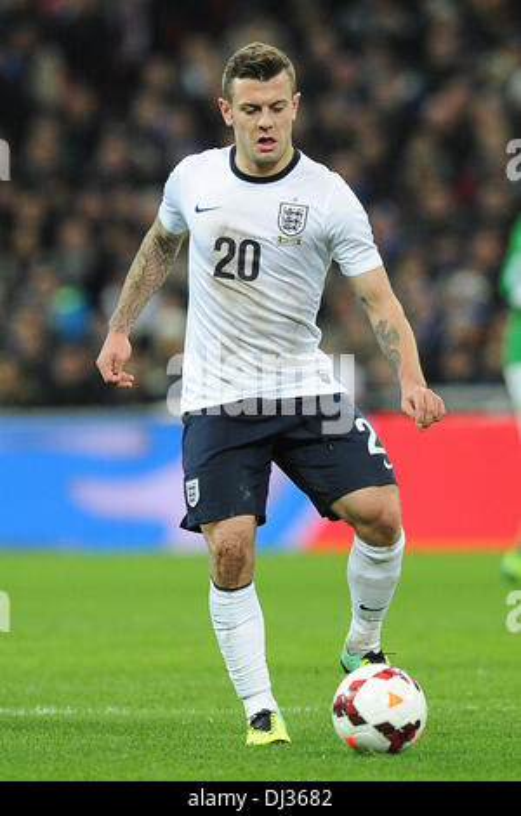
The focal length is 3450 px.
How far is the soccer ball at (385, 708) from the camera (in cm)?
1144.5
